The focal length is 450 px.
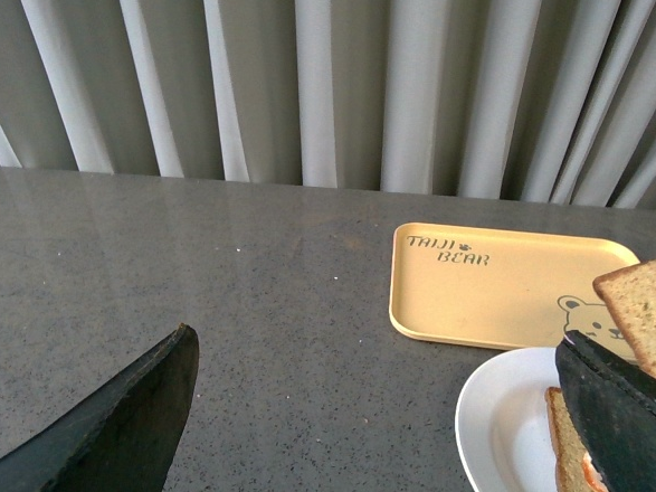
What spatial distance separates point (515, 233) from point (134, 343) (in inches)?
19.22

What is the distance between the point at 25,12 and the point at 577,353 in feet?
2.682

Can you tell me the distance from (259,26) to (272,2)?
0.113 ft

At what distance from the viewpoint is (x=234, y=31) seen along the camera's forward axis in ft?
1.958

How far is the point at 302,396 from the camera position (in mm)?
384

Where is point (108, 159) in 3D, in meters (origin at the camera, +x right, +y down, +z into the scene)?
(-0.380, -0.150, 0.774)

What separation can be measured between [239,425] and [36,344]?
0.767 feet

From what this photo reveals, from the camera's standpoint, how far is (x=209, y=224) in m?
0.645

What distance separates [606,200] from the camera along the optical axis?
2.258ft

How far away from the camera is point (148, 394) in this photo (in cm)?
7.8

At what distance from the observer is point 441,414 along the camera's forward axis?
1.213ft

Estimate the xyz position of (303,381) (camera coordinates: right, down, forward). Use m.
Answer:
(-0.022, 0.121, 0.397)

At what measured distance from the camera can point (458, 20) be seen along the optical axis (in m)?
0.585

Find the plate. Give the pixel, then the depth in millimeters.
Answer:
(502, 432), 345 millimeters

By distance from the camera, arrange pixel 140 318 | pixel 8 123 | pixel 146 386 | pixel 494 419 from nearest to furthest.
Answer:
pixel 146 386 → pixel 494 419 → pixel 140 318 → pixel 8 123

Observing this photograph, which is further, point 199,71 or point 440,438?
point 199,71

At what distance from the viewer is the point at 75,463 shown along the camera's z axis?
61 mm

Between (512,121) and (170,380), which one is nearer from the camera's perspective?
(170,380)
